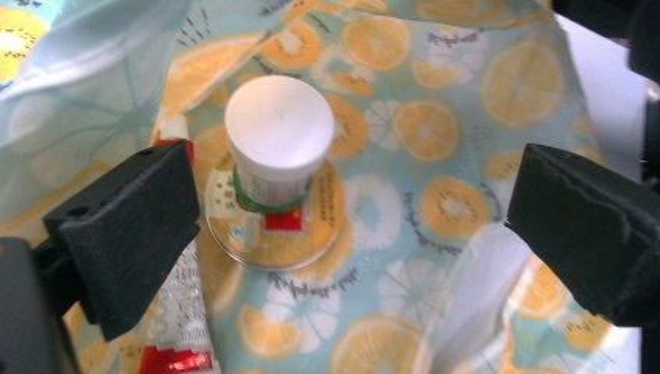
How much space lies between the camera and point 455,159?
0.23 m

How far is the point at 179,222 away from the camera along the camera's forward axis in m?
0.08

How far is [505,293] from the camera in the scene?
0.662 feet

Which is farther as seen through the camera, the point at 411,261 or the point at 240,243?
the point at 411,261

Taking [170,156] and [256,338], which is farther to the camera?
[256,338]

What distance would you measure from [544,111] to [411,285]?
130 millimetres

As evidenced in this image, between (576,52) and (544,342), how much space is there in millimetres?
261

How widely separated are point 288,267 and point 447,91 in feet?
0.55

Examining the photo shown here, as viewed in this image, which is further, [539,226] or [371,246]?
[371,246]

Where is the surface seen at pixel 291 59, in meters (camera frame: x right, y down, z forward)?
(-0.027, -0.089, 0.236)

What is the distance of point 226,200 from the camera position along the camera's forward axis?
16.5 cm

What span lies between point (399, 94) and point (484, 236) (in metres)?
0.11

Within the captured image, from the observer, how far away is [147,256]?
70 millimetres

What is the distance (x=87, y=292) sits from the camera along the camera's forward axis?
6.1 centimetres

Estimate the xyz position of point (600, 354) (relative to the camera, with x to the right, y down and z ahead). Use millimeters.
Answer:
(159, 99, 198)

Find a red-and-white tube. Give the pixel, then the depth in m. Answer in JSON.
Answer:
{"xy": [176, 312], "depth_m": 0.147}

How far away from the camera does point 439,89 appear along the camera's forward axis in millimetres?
243

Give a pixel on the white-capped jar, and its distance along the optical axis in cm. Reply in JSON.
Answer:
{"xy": [277, 141], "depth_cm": 12.3}

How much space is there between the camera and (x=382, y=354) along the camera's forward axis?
172 mm
